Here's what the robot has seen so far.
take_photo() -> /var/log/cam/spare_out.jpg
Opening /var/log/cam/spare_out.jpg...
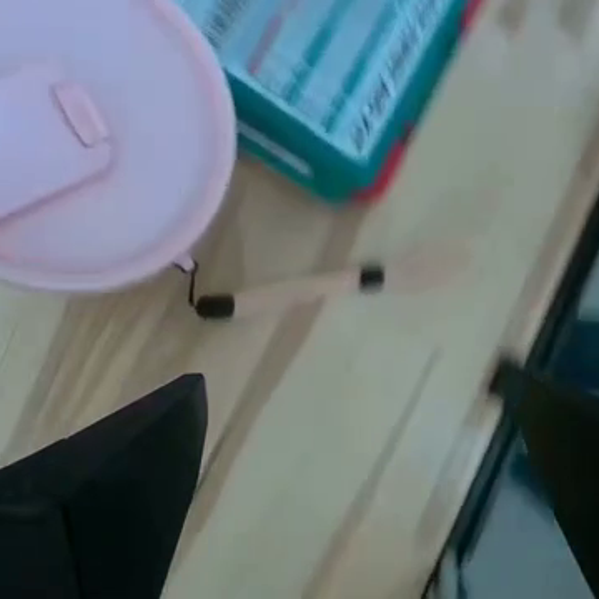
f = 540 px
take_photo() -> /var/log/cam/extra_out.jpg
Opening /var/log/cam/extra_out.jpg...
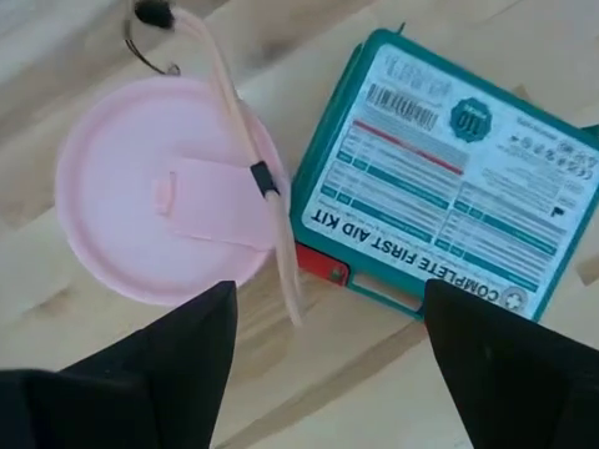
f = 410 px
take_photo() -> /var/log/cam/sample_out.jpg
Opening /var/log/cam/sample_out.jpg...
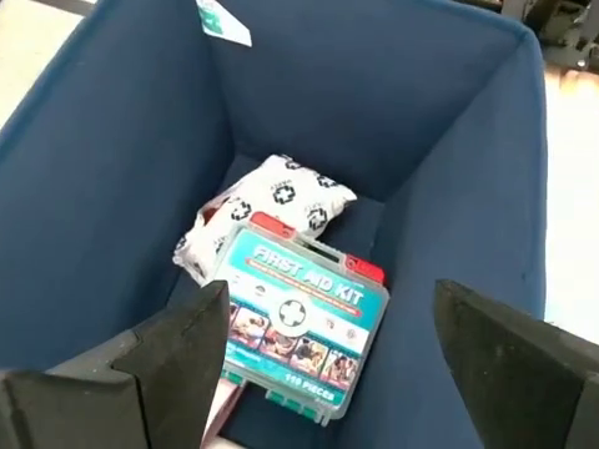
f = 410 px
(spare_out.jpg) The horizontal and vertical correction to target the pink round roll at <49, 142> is 80 mm left and 48 mm up.
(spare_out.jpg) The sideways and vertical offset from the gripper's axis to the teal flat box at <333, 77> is 5 mm left and 67 mm up.
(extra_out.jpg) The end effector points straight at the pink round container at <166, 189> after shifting 61 mm left and 16 mm up.
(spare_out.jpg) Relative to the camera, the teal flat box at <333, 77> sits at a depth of 206 mm.
